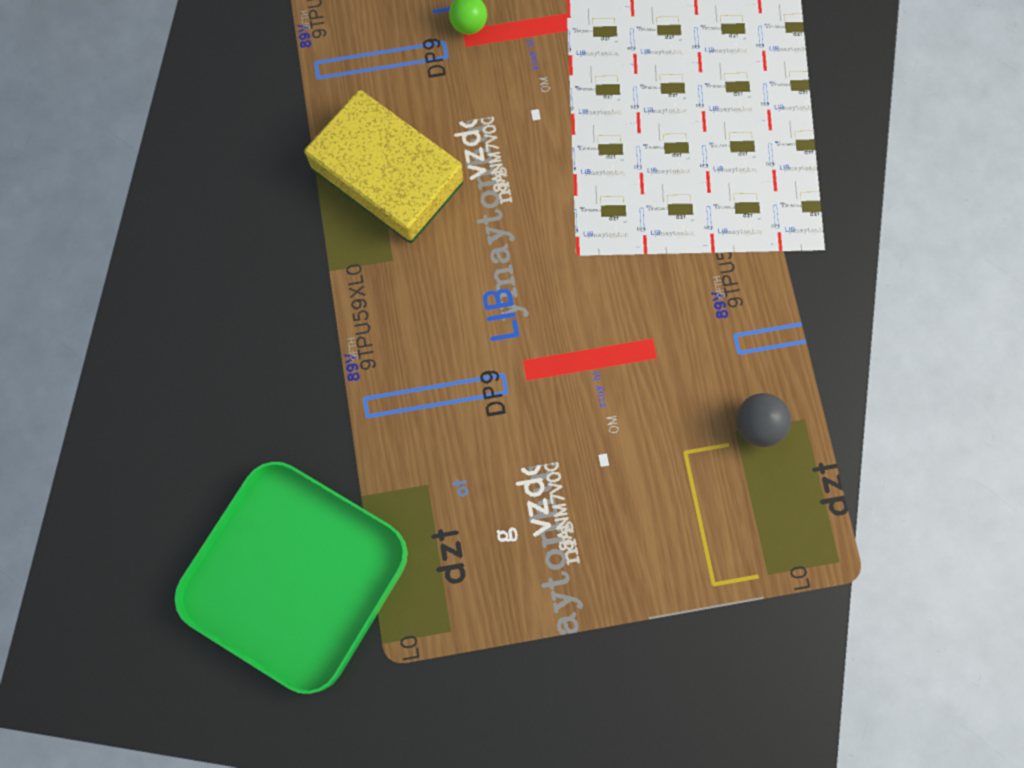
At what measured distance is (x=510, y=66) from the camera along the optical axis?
0.95m

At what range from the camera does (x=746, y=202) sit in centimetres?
91.9

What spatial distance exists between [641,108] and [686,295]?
0.574 feet

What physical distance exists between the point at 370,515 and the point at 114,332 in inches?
10.63

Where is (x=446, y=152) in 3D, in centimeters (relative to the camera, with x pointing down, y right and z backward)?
(-19.3, -5.4, -89.4)

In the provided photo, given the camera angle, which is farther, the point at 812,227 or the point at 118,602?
the point at 812,227

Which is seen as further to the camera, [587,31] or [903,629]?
[903,629]

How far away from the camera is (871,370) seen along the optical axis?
163.5 cm

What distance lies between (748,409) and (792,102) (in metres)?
0.29

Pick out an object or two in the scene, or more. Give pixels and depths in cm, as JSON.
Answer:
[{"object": "sponge", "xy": [385, 166], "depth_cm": 88.9}]

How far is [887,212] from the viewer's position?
169.5cm

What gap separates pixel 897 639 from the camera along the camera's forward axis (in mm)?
1541

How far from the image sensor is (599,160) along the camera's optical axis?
3.047 feet

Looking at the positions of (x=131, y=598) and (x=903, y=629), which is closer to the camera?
(x=131, y=598)

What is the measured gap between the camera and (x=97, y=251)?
5.535ft

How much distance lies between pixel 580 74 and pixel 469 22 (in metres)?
0.11

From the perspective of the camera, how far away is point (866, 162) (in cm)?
92.8

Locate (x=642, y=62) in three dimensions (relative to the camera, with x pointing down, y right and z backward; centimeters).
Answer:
(-28.4, 11.5, -95.1)
